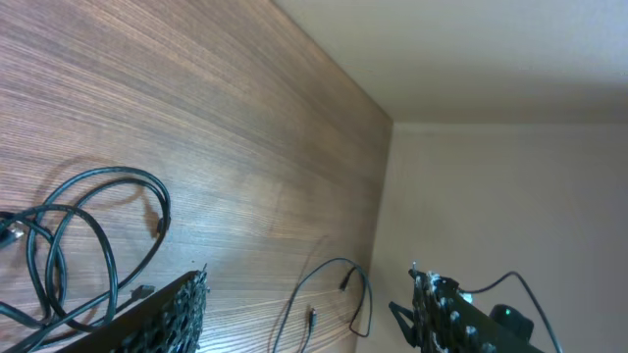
[INFO] depth to the plain beige wall at (510, 197): 80 centimetres
[INFO] farther one between the spot at pixel (345, 271) and the spot at pixel (137, 99): the spot at pixel (345, 271)
[INFO] further back: the spot at pixel (373, 163) or the spot at pixel (194, 51): the spot at pixel (373, 163)
[INFO] depth reading for the spot at pixel (602, 181): 71 centimetres
[INFO] sensor-to-spot at pixel (194, 120) distance: 43 centimetres
[INFO] distance from camera to the spot at pixel (488, 278): 79 centimetres
